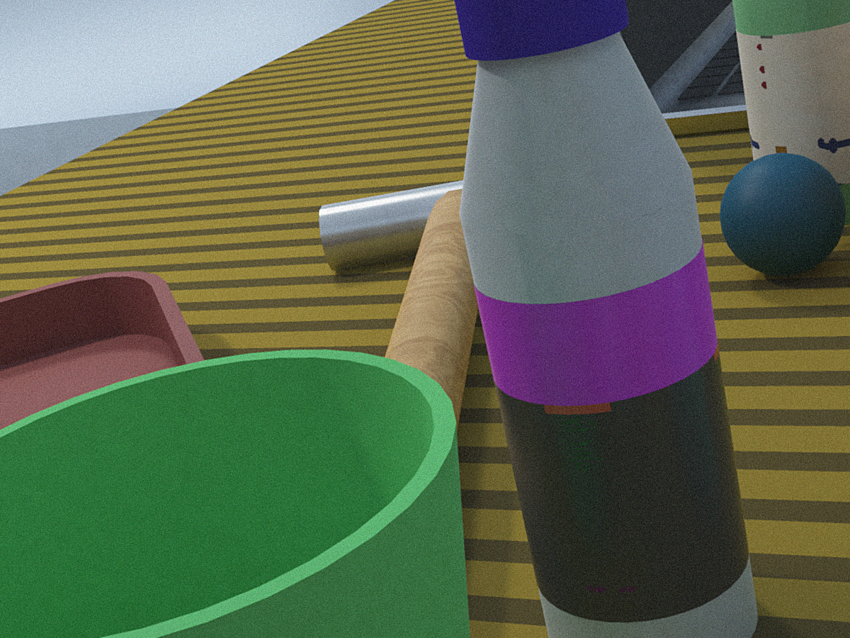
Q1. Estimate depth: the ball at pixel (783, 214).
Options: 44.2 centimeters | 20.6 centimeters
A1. 44.2 centimeters

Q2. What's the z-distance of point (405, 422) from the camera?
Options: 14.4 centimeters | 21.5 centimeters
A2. 21.5 centimeters

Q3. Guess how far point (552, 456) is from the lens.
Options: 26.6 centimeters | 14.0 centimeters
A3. 26.6 centimeters

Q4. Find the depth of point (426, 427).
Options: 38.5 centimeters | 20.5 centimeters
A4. 20.5 centimeters

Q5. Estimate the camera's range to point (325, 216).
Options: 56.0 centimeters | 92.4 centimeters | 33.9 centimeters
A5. 56.0 centimeters

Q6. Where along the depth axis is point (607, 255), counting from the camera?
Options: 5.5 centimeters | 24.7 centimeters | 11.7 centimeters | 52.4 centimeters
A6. 24.7 centimeters

